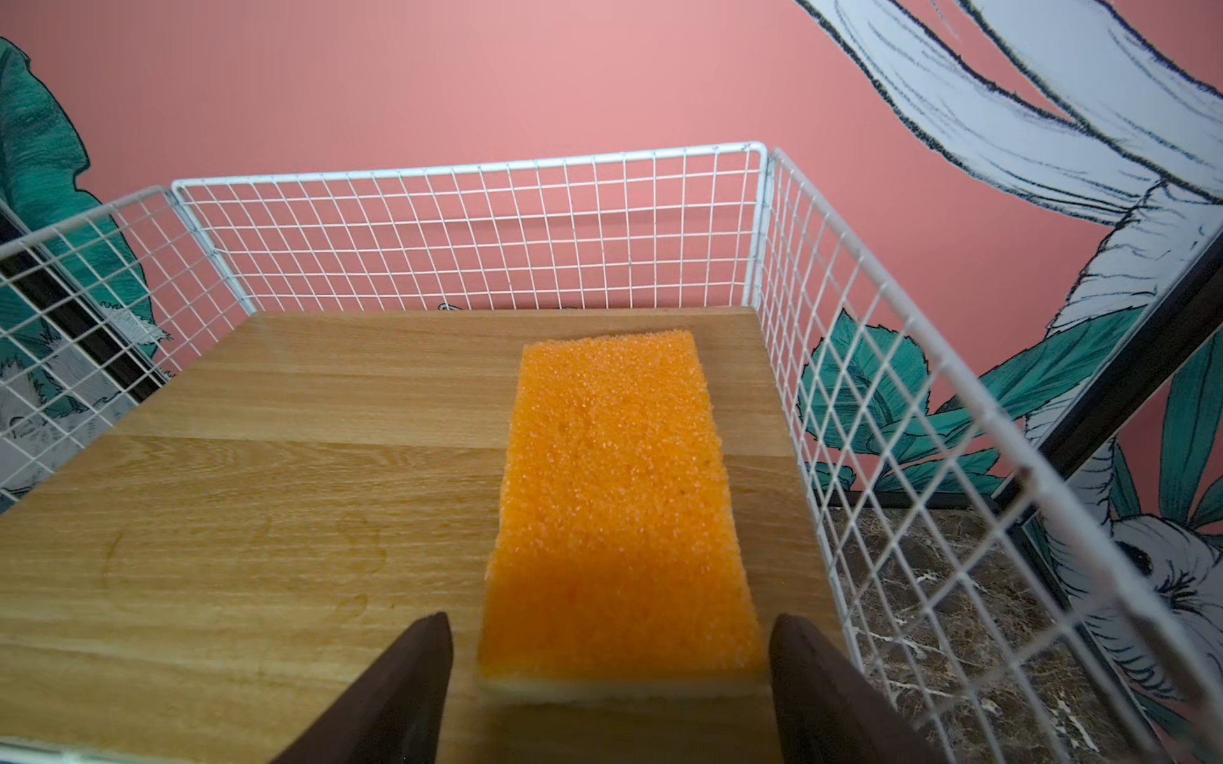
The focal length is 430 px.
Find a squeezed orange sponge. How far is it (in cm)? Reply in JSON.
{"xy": [618, 606], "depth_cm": 9.8}
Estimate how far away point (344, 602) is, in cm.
12.4
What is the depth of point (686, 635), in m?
0.09
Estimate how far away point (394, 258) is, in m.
0.47
